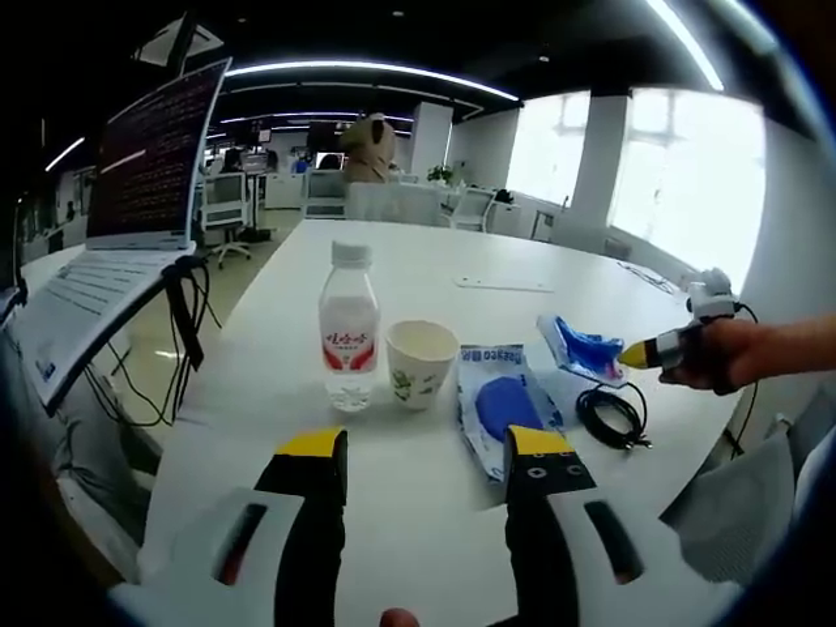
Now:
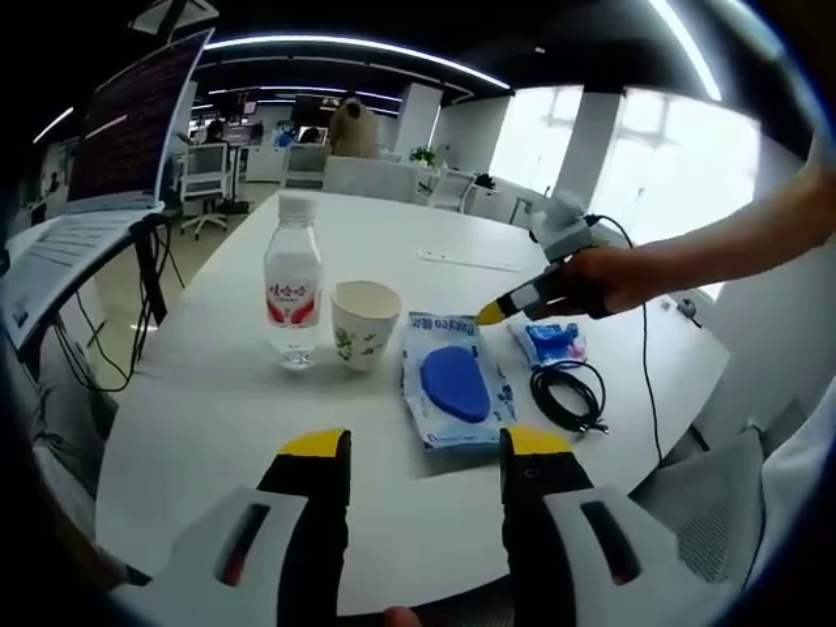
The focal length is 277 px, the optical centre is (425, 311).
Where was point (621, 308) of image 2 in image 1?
moved
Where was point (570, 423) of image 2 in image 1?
[616, 442]
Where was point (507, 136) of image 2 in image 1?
[521, 149]
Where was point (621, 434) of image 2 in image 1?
[662, 447]
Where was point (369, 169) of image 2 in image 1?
[391, 193]
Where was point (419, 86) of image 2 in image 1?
[429, 105]
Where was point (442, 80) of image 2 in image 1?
[451, 97]
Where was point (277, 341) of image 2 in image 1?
[332, 385]
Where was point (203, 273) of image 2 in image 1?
[238, 311]
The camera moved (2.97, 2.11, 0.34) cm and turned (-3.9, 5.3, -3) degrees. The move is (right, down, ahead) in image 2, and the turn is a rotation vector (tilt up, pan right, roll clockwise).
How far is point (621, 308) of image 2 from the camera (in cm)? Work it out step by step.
Same point in image 1: it moved, so can't triangulate
Estimated depth ≈ 25.3 cm
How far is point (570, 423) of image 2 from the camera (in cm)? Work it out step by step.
Same point in image 1: (616, 442)
Lens distortion: too large to triangulate
Estimated depth ≈ 28.1 cm
